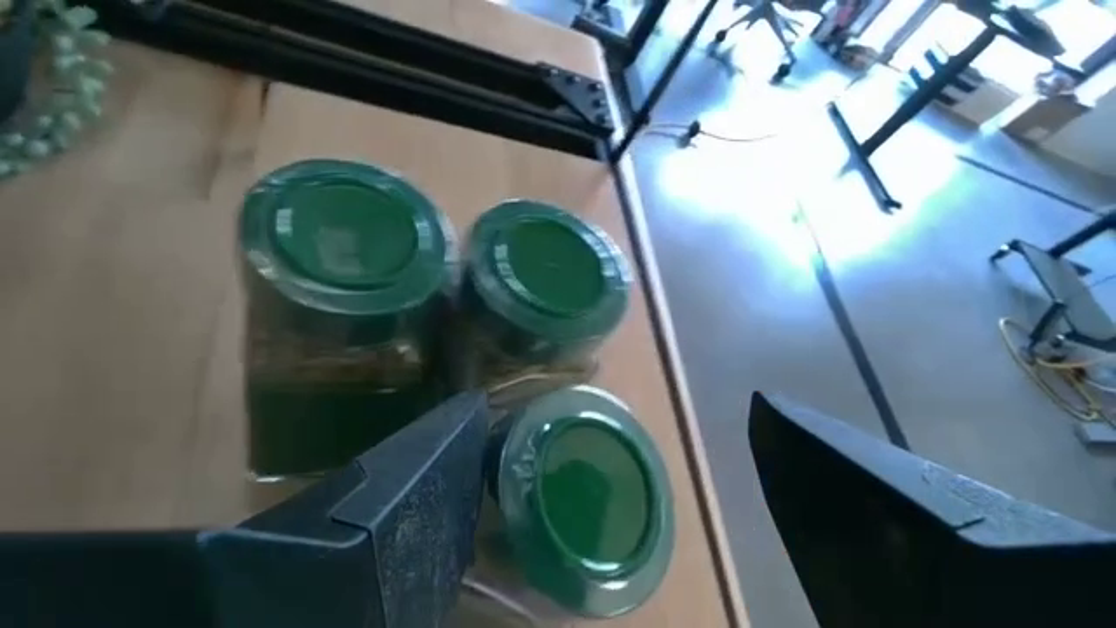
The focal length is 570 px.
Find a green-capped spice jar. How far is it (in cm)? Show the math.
Position in the image: (346, 236)
Edge pixels: (248, 320), (445, 310)
Span in pixels = √((445 − 248)² + (320 − 310)²) = 197 px
True span ≈ 4.2 cm
Distance from the camera = focal length × true span / span in pixels = 570 × 4.2 / 197 = 12.2 cm
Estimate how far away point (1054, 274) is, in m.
2.385
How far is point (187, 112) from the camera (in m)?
0.303
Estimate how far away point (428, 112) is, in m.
0.372
